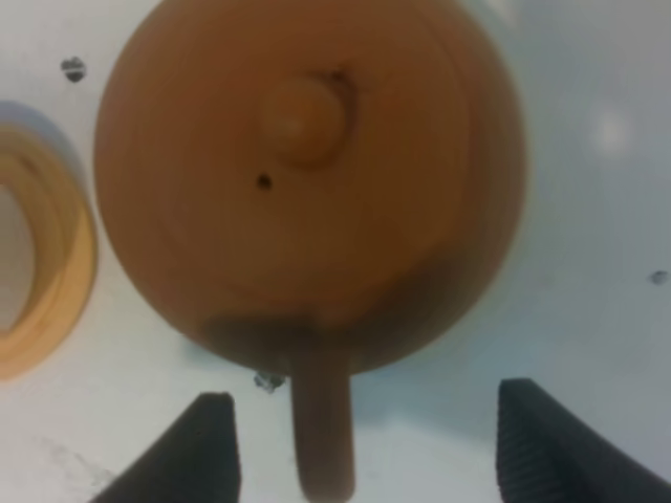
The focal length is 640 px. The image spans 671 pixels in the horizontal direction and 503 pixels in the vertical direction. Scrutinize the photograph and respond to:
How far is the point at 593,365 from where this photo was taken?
17.5 centimetres

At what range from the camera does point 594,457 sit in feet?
0.28

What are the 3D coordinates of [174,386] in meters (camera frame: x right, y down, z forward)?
(-0.044, 0.036, 0.174)

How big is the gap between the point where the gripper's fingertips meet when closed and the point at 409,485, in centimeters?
6.7

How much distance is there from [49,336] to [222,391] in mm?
48

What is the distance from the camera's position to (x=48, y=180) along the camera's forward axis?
170 mm

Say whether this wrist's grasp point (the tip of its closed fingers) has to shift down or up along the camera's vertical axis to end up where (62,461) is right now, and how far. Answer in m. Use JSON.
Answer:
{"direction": "down", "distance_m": 0.027}

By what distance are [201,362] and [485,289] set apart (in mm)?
78

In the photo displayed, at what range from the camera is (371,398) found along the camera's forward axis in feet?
0.57

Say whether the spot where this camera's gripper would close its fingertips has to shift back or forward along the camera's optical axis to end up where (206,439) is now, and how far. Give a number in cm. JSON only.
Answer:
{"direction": "back", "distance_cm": 2.4}

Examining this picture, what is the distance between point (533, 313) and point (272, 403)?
0.07 m

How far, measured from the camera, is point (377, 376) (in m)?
0.17

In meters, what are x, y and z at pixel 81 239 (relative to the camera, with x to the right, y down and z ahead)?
(-0.068, -0.004, 0.171)

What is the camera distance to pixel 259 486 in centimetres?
17.5

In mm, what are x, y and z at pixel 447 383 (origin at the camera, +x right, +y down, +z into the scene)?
(30, 36, 175)

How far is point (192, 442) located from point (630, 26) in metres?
0.15

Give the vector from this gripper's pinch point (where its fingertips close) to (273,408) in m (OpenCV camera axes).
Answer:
(-0.020, 0.013, 0.055)

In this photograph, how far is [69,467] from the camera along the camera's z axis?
0.574ft

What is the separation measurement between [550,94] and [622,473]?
0.12 metres

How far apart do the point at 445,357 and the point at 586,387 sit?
0.04 metres

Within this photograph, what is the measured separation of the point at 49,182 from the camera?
0.17 meters

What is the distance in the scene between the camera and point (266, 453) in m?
0.17
